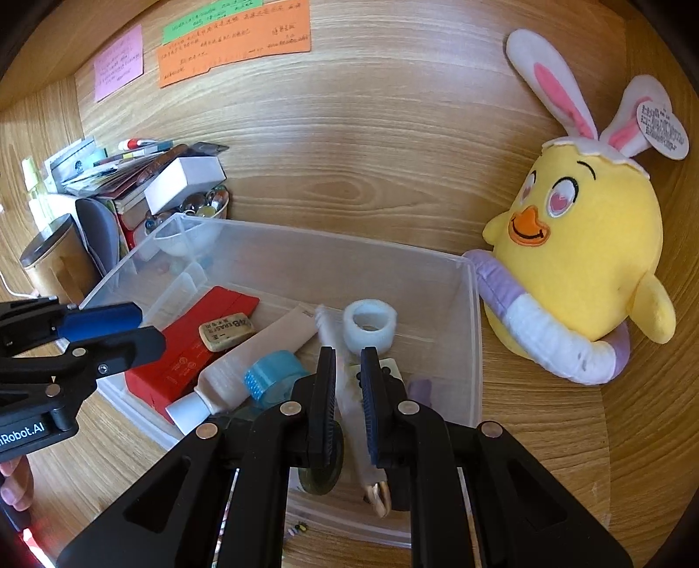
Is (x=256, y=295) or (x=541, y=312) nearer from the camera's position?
(x=541, y=312)

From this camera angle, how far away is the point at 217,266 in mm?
243

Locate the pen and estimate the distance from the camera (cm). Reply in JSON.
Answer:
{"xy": [332, 337], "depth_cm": 19.2}

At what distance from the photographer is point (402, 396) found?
8.9 centimetres

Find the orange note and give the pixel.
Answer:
[236,48]

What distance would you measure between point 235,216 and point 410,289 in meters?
0.248

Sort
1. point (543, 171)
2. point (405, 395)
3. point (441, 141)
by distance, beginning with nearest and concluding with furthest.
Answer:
point (405, 395) → point (543, 171) → point (441, 141)

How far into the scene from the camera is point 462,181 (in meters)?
0.233

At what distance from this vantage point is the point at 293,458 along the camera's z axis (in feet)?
0.216

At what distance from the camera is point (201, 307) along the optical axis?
219 millimetres

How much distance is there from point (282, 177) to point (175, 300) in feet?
0.570

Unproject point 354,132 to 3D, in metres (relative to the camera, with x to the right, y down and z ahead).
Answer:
(0.010, -0.152, 0.228)

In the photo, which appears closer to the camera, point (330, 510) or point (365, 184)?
point (330, 510)

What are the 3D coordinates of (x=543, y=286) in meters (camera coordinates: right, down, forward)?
(0.118, -0.002, 0.129)

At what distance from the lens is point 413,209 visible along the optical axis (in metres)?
0.270

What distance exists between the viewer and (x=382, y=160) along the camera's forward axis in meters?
0.242

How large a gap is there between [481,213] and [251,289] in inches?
9.65

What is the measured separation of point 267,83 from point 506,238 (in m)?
0.263

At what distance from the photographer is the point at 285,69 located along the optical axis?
19.2 centimetres
